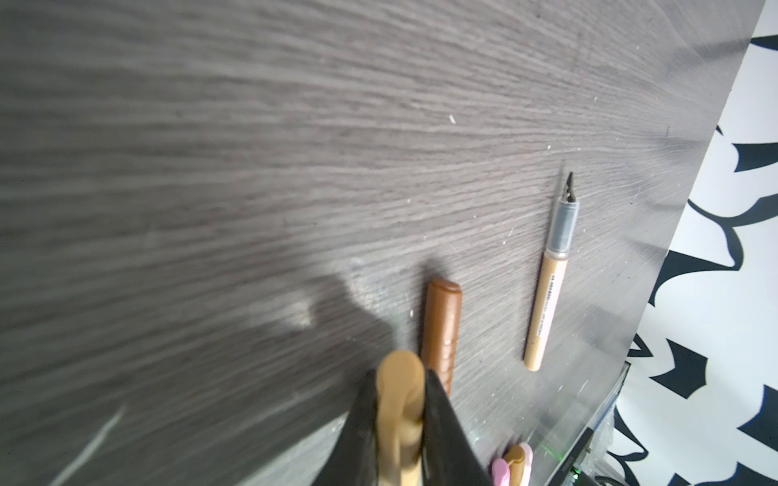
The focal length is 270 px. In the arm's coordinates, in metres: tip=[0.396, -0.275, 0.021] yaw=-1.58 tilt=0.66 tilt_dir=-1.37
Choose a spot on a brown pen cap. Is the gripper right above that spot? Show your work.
Brown pen cap: pixel (442, 325)
Going straight down, the gripper lands at: (384, 374)
Offset right in the image ≈ 0.017 m
Offset up in the image ≈ 0.020 m
Image right, in the arm's axes = (cos(yaw), sin(yaw)) = (cos(-1.58), sin(-1.58)) = (-0.009, -1.000)
Image up, in the arm's axes = (-sin(yaw), cos(yaw)) = (1.000, -0.009)
Move = offset right × image right + offset up × image up = 0.017 × (-0.009, -1.000) + 0.020 × (1.000, -0.009) = (0.020, -0.017) m
Goal = tip + move = (0.396, -0.275) + (0.020, -0.017) = (0.416, -0.292) m
Distance to move = √(0.020² + (-0.017)²) = 0.026 m
Lined up (within 0.02 m)? 0.026 ≥ 0.02, so no
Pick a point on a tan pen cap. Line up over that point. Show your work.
Tan pen cap: pixel (400, 403)
Going straight down, the gripper lands at: (384, 374)
Offset right in the image ≈ -0.010 m (measured in the arm's xy plane; from this camera angle, the point appears right of the landing spot)
Offset up in the image ≈ 0.014 m (measured in the arm's xy plane; from this camera angle, the point appears below the landing spot)
Image right, in the arm's axes = (cos(yaw), sin(yaw)) = (cos(-1.58), sin(-1.58)) = (-0.009, -1.000)
Image up, in the arm's axes = (-sin(yaw), cos(yaw)) = (1.000, -0.009)
Move = offset right × image right + offset up × image up = -0.010 × (-0.009, -1.000) + 0.014 × (1.000, -0.009) = (0.014, 0.010) m
Goal = tip + move = (0.396, -0.275) + (0.014, 0.010) = (0.410, -0.265) m
Distance to move = √(0.014² + 0.010²) = 0.017 m
Lined up before moving (within 0.02 m)? 0.017 < 0.02, so yes
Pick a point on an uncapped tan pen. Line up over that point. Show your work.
Uncapped tan pen: pixel (548, 294)
Going straight down, the gripper lands at: (384, 374)
Offset right in the image ≈ 0.106 m
Offset up in the image ≈ -0.003 m
Image right, in the arm's axes = (cos(yaw), sin(yaw)) = (cos(-1.58), sin(-1.58)) = (-0.009, -1.000)
Image up, in the arm's axes = (-sin(yaw), cos(yaw)) = (1.000, -0.009)
Move = offset right × image right + offset up × image up = 0.106 × (-0.009, -1.000) + (-0.003) × (1.000, -0.009) = (-0.004, -0.106) m
Goal = tip + move = (0.396, -0.275) + (-0.004, -0.106) = (0.392, -0.381) m
Distance to move = √((-0.004)² + (-0.106)²) = 0.106 m
Lined up before moving (within 0.02 m)? 0.106 ≥ 0.02, so no
